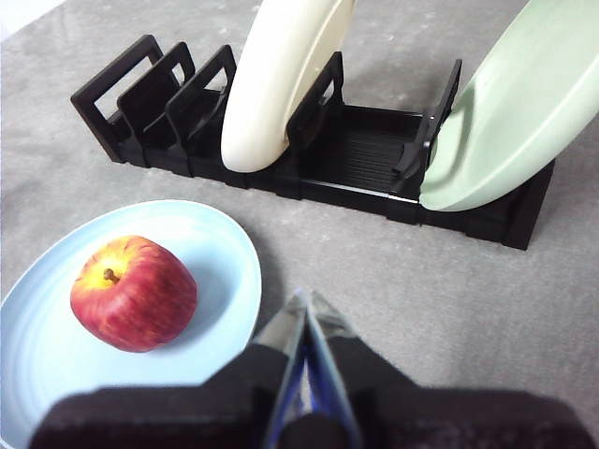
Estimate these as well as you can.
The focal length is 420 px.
Estimate the true distance between the spot at pixel (149, 110) and the spot at pixel (21, 382). No need to be exact.
=> ~26 cm
How long would a straight line from the spot at pixel (336, 263) to the spot at pixel (541, 79) be? No need to be exact.
=> ~19 cm
From the camera's point of view, which is nearer: the spot at pixel (169, 22) or the spot at pixel (47, 200)?
=> The spot at pixel (47, 200)
Report the depth value at the spot at pixel (541, 79). No need to be exact.
=> ~28 cm
Let me check the distance from the spot at pixel (451, 230) to the spot at pixel (169, 22). No need to be exact.
=> ~56 cm
Tell me how far into the scene the spot at pixel (451, 230) sits, measured from the camera. No need to be exact.
=> ~32 cm
